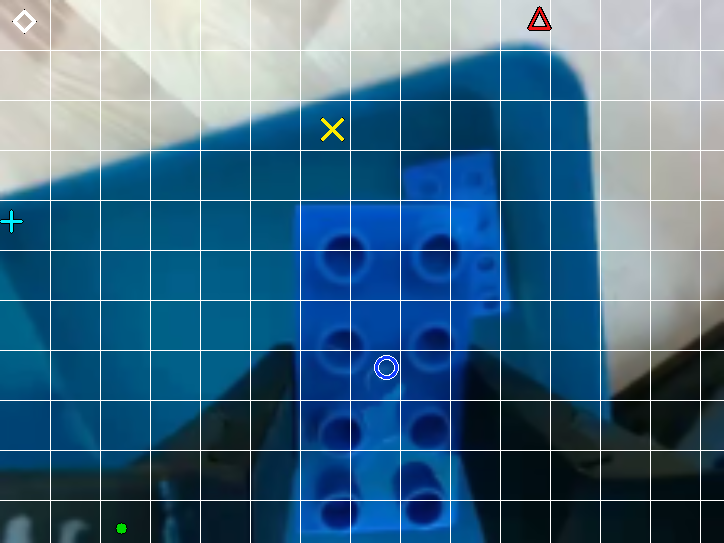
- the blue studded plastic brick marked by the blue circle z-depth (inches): 4
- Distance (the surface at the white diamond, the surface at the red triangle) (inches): 8
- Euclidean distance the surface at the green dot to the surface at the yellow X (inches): 7
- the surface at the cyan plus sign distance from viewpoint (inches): 9
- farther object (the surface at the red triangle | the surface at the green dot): surface at the red triangle
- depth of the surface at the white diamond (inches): 8
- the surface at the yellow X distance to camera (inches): 8
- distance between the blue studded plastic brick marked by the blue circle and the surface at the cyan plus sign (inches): 9
